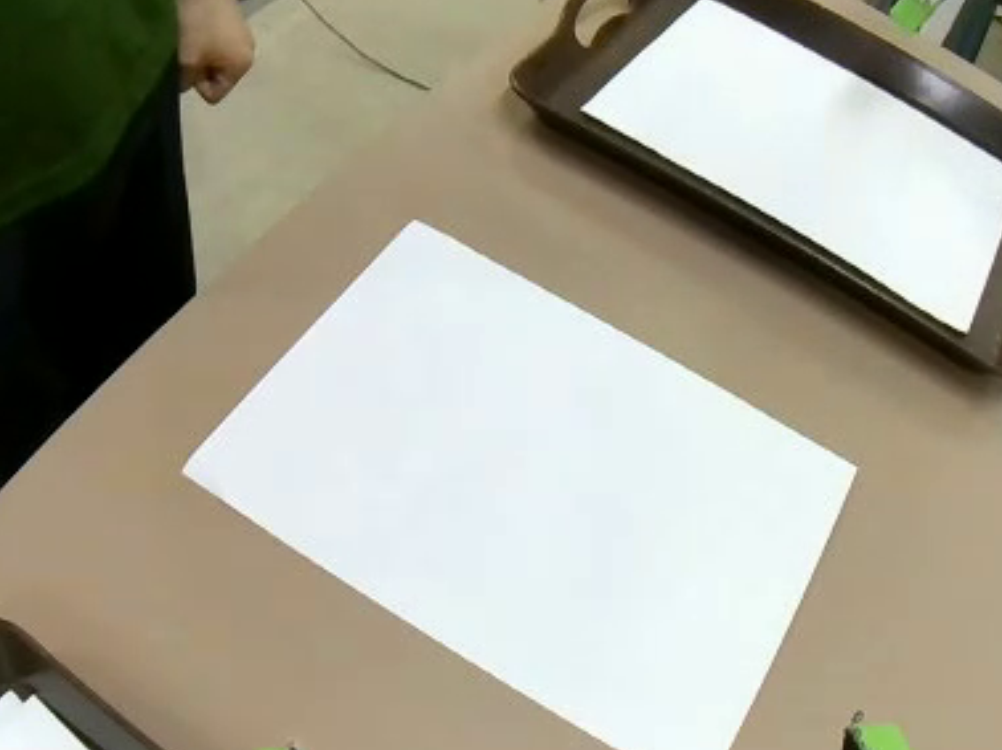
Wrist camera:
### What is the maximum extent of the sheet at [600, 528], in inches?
11.5 in

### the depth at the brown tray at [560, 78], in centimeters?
63.1 cm

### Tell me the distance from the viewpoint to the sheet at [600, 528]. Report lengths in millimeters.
477 mm

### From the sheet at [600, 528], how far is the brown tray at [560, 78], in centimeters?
33.7 cm

